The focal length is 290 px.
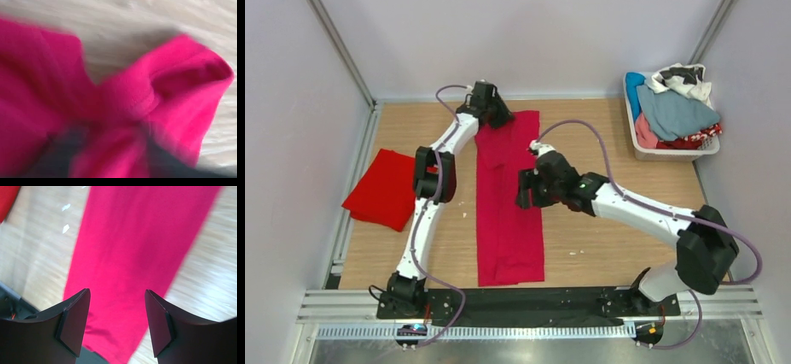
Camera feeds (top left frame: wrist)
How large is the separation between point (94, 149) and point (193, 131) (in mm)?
94

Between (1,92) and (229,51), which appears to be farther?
(229,51)

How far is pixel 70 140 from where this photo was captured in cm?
11.2

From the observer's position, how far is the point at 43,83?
0.449 feet

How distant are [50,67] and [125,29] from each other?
5.6 centimetres

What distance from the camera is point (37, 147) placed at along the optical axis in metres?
0.14

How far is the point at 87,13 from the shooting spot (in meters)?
0.15

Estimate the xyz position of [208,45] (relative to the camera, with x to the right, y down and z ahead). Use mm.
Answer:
(70, -34, 225)

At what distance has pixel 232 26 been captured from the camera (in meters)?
0.24

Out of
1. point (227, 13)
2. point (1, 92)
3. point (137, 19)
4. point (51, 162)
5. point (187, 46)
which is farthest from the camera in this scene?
point (227, 13)

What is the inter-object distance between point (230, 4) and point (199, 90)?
0.277 ft

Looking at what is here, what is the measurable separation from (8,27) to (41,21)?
1.9 centimetres

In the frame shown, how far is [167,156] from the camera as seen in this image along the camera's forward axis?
0.305 feet

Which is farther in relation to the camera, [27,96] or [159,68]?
[159,68]

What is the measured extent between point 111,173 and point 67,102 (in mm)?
41

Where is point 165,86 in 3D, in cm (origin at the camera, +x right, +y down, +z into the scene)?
(3.0, -0.1, 18.8)

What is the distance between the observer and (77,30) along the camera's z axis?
5.98 inches

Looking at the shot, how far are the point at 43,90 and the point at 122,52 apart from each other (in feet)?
0.19

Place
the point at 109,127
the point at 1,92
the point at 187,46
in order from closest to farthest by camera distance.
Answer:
the point at 1,92 < the point at 109,127 < the point at 187,46

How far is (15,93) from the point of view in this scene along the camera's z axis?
131 mm

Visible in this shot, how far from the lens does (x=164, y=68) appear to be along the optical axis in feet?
0.61

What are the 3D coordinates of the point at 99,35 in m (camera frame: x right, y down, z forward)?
(-0.011, -0.029, 0.161)

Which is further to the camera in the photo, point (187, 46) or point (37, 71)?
point (187, 46)
